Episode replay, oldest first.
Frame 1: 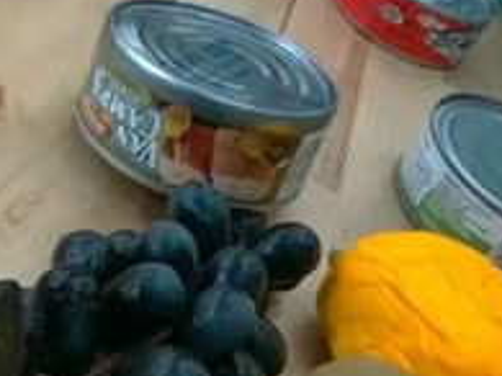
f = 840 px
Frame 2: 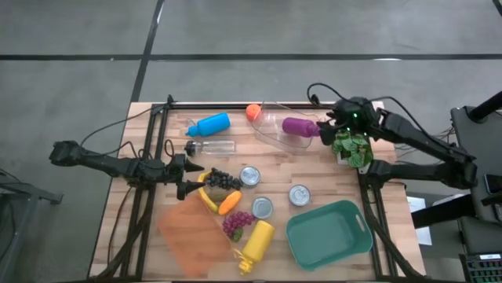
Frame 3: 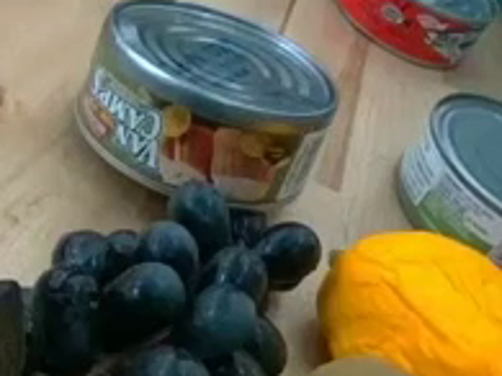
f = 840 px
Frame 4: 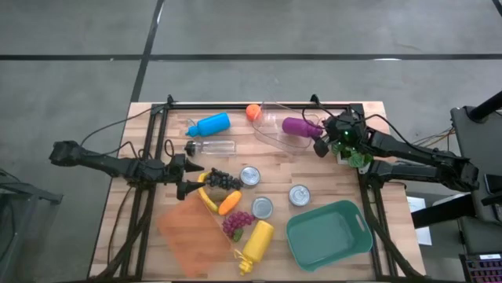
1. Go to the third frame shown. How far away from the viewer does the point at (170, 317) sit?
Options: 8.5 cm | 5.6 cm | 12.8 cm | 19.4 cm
19.4 cm
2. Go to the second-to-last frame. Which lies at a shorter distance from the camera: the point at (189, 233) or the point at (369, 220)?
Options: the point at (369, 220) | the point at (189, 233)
the point at (189, 233)
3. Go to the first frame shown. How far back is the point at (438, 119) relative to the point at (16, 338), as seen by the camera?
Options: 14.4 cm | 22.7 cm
22.7 cm
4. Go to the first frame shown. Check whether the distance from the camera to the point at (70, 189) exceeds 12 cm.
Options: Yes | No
Yes
